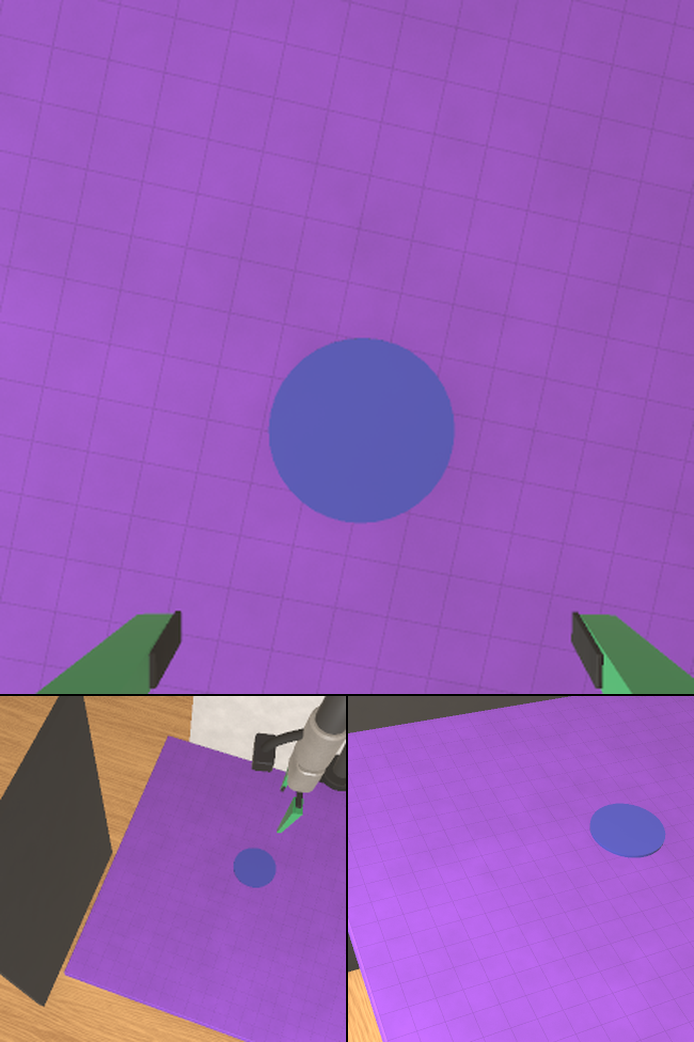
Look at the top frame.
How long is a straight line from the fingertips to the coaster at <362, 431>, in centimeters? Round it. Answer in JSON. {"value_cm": 25}
